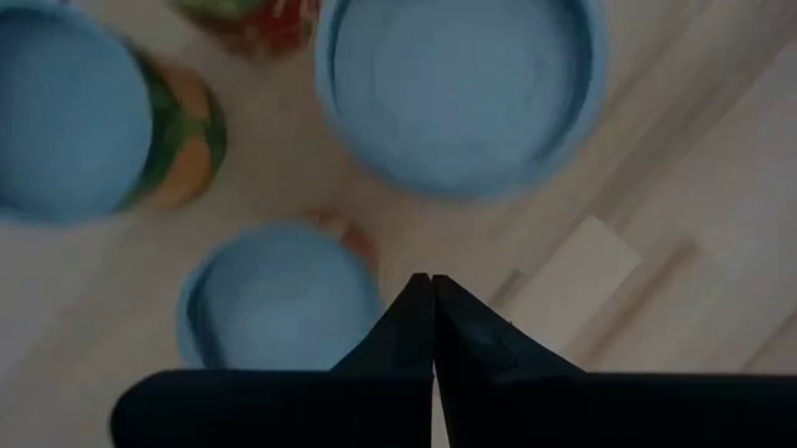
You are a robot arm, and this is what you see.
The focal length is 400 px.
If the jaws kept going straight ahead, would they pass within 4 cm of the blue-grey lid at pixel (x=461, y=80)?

No

